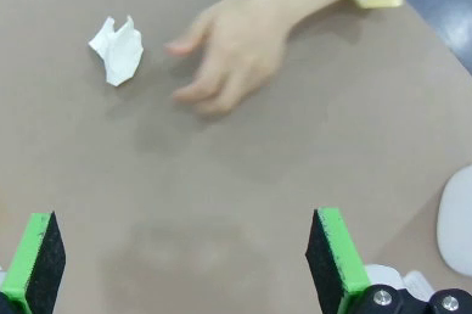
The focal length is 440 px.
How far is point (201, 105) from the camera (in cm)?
45.9
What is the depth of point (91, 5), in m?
0.527
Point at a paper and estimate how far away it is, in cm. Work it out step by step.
Pixel: (121, 49)
Edges: (101, 57), (140, 38)
Apparent span = √((140 - 101)² + (57 - 38)²) = 43 px
True span ≈ 5.0 cm
Depth = focal length · true span / apparent span = 440 · 5.0 / 43 = 51.2 cm
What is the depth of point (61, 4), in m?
0.526
